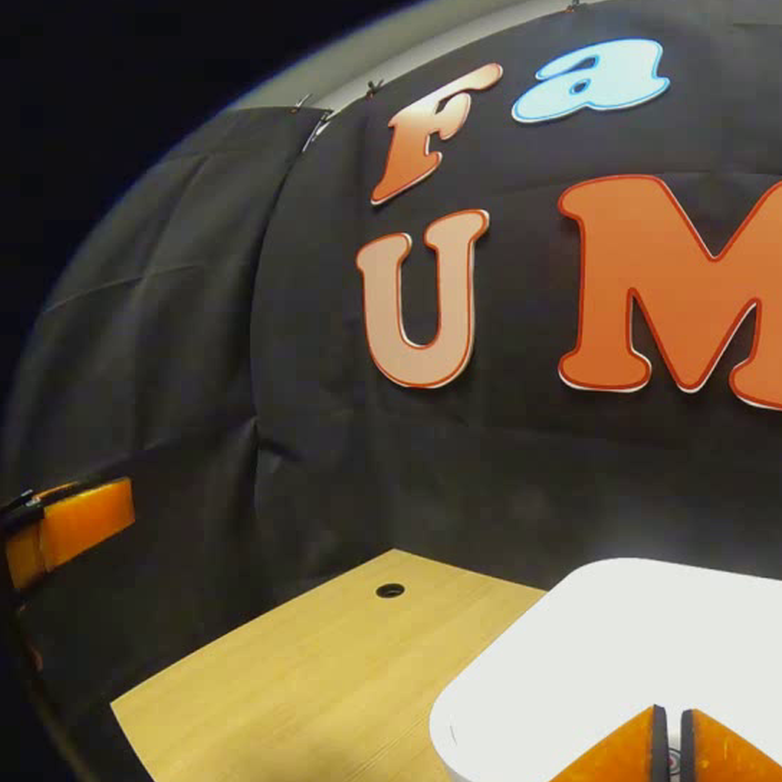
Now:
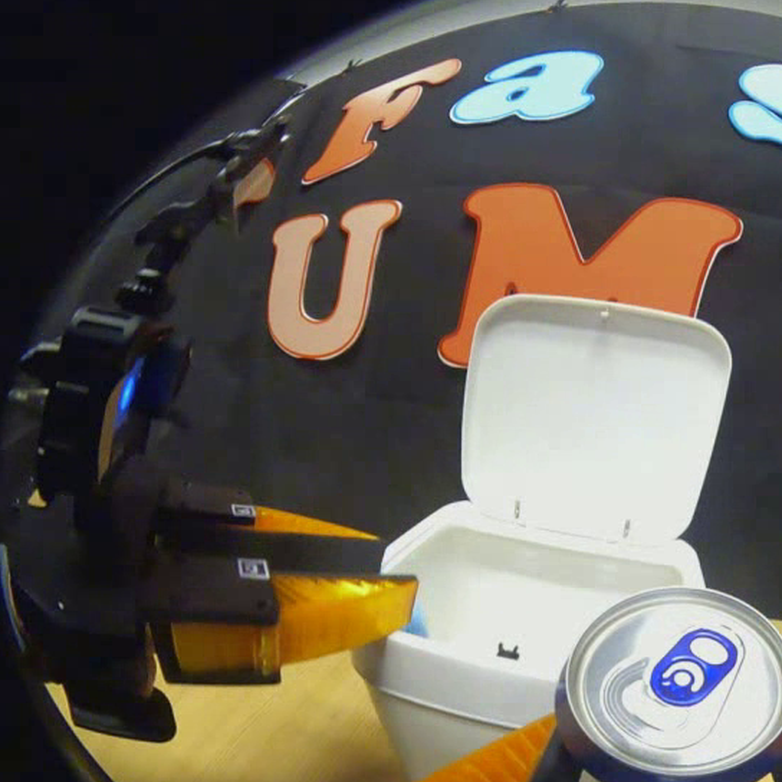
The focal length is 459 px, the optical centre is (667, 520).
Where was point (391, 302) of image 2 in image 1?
[497, 320]
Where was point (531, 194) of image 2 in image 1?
[634, 187]
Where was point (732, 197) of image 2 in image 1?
out of view
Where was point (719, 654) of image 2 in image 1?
moved
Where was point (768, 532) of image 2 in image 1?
out of view
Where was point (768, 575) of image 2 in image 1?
out of view
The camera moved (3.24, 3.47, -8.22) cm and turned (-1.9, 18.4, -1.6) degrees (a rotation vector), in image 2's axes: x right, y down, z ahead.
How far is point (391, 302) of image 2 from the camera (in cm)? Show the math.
Same point in image 1: (497, 320)
Lens distortion: too large to triangulate
Depth by eye ≈ 49.3 cm
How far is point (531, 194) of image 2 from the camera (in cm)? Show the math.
Same point in image 1: (634, 187)
Lens distortion: too large to triangulate
Depth by eye ≈ 41.3 cm
